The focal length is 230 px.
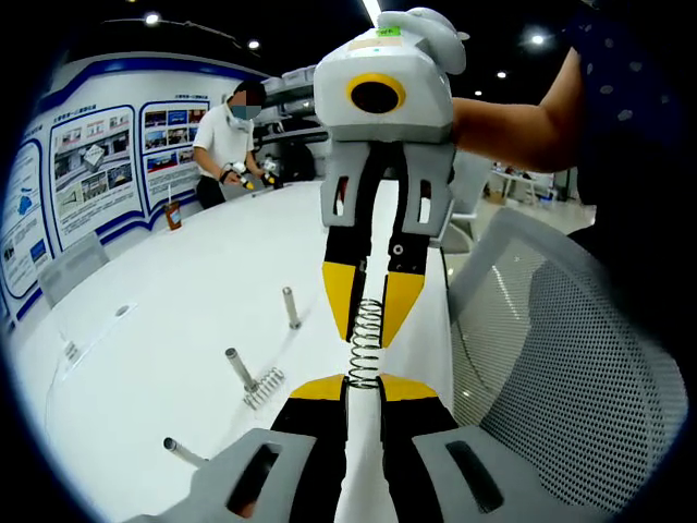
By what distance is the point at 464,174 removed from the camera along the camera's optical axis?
1158 mm

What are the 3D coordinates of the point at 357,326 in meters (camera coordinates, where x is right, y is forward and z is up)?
(0.001, 0.140, -0.036)

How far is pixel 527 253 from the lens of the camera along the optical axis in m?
0.22

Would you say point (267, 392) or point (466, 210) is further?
point (466, 210)

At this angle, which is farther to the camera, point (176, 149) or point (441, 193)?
point (176, 149)

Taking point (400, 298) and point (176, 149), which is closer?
point (400, 298)

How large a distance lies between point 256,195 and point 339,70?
53.52 inches

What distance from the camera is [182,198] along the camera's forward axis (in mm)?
1837

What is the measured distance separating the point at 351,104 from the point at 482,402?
0.896 feet

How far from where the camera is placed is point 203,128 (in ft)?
2.98

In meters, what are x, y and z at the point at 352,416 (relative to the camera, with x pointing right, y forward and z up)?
(-0.003, 0.179, -0.136)

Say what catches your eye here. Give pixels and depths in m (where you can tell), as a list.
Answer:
- person (229,142): 1.074 m
- grey mesh chair (565,326)
- spring (368,344)

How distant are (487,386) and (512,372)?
0.106 feet

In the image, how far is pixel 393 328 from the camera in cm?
12.4

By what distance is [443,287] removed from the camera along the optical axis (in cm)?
36.3

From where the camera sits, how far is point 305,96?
225.6 centimetres

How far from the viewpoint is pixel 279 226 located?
2.201ft

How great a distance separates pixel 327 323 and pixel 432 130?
0.836 feet
